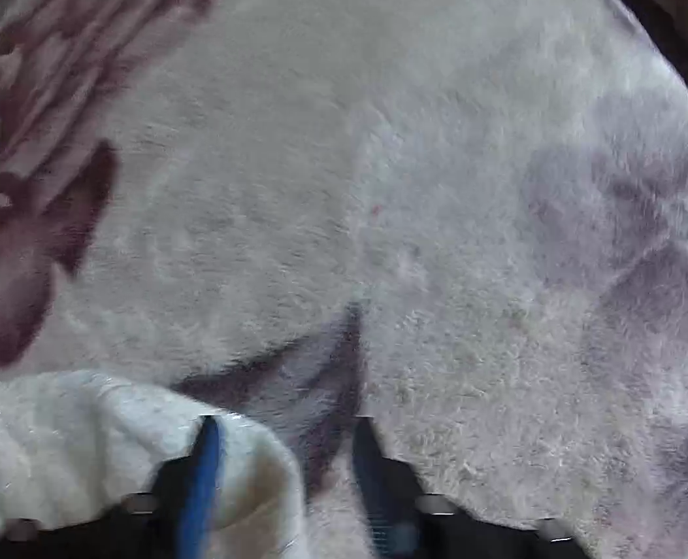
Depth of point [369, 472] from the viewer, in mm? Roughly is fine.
About 94 mm.
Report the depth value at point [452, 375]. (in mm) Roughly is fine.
About 168 mm.
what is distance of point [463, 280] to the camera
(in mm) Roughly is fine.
About 173 mm.
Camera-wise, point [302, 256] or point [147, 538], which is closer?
Point [147, 538].
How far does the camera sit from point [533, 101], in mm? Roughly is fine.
About 177 mm.
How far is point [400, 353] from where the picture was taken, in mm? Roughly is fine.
About 173 mm.
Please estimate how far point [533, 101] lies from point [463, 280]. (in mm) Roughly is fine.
About 104 mm.
